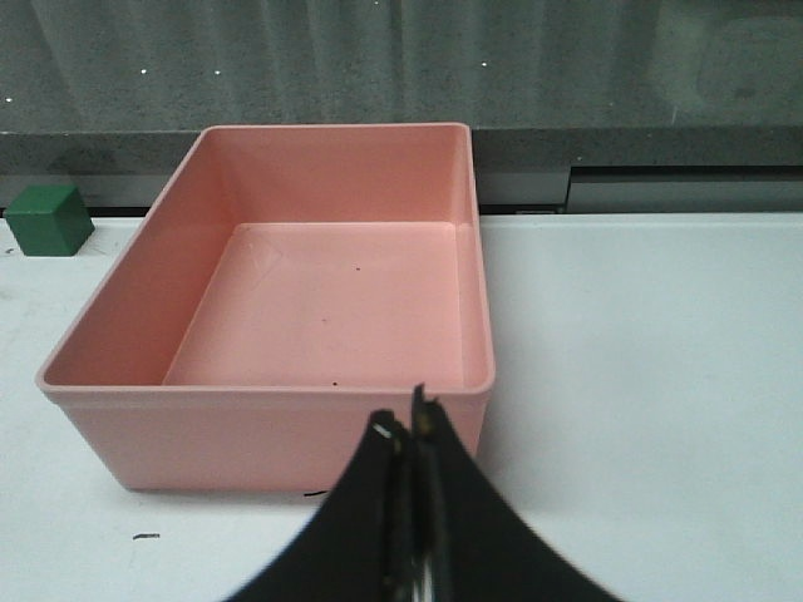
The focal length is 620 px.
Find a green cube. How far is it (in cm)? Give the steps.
Position in the image: (48, 220)
Endpoints: (48, 186), (48, 255)
Apparent size = 255 − 186 = 69 px
True size ≈ 6.5 cm
Depth = focal length × true size ÷ apparent size = 620 × 6.5 ÷ 69 = 58.4 cm
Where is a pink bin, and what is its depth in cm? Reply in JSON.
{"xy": [299, 281], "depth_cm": 53.8}
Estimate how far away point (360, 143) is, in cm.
55.6
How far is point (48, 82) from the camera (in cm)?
68.4
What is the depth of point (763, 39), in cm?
72.2
